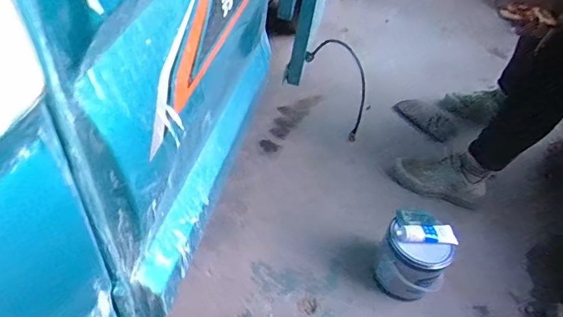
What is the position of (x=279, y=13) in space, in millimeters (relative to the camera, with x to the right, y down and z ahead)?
(-4, -395, 1152)

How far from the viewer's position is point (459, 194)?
1.308m

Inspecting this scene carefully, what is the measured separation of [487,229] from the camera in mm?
1328

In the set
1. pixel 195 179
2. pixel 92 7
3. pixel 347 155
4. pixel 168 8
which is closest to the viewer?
pixel 92 7

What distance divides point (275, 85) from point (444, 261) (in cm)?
84.6

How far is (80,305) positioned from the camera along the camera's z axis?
1.334 feet

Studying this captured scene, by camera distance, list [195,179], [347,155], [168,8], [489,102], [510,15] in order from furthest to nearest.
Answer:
1. [489,102]
2. [347,155]
3. [510,15]
4. [195,179]
5. [168,8]

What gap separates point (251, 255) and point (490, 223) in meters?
0.764

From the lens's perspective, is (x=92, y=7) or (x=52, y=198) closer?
(x=92, y=7)

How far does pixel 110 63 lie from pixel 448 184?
1.165 m

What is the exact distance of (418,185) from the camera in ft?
4.408

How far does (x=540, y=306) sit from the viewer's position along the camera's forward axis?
1077 millimetres

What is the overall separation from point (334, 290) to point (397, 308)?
159mm

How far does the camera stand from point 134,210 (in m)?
0.444

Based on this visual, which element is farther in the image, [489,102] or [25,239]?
[489,102]

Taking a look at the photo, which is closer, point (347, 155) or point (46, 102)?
point (46, 102)

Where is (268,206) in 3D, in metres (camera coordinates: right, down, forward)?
(-0.038, 0.140, 1.223)

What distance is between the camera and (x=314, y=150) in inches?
54.26

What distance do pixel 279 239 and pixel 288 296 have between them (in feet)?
0.549

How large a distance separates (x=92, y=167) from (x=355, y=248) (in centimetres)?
85.6

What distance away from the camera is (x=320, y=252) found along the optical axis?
1112 mm

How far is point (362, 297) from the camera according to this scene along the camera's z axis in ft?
3.408

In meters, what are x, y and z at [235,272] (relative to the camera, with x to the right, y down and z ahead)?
(-0.114, 0.285, 1.053)
